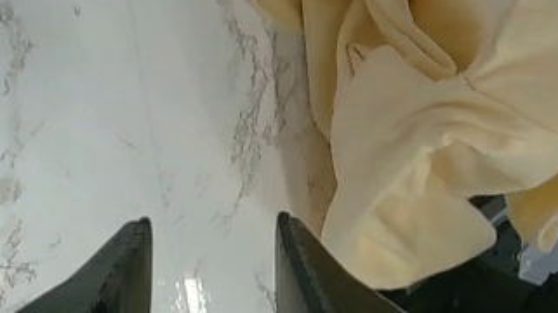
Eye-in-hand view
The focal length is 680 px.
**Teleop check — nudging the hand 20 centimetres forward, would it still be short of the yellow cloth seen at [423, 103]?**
No

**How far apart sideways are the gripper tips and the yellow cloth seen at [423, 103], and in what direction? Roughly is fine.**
Right by 10 centimetres

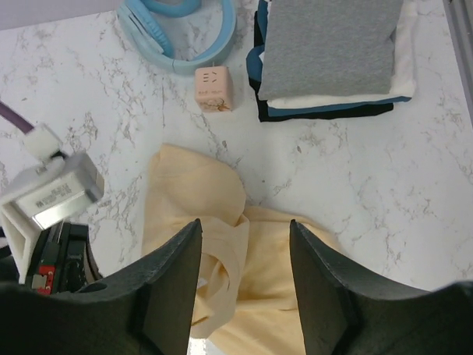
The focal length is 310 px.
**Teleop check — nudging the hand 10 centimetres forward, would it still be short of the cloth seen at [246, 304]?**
No

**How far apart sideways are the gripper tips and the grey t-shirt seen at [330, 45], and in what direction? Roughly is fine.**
Right by 12 centimetres

